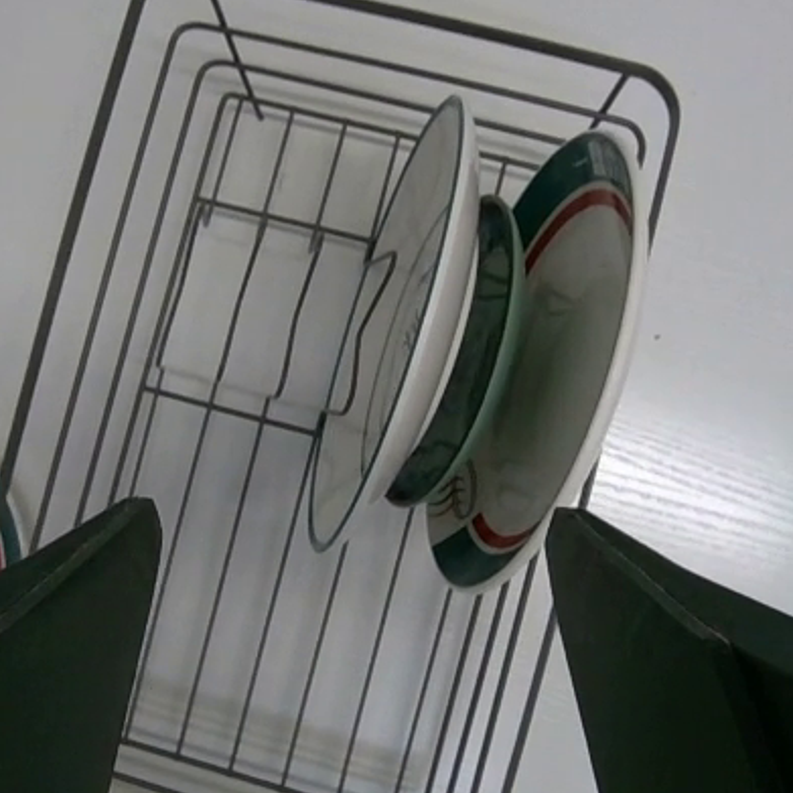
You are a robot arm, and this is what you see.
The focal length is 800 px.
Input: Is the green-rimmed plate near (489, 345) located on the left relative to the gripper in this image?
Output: No.
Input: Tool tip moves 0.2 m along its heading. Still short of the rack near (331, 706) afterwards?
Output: No.
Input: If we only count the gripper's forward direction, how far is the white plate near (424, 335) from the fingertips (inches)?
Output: Looks like 4.1 in.
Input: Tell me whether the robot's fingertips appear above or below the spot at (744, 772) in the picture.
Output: The robot's fingertips appear above the spot at (744, 772) in the picture.
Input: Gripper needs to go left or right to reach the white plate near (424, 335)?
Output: Right, no doubt.
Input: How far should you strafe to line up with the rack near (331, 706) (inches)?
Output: 0.5 in left.
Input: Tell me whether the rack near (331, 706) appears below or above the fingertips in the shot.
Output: The rack near (331, 706) appears below the fingertips in the shot.
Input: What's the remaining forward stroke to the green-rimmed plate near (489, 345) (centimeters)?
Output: 14.3 cm or so.
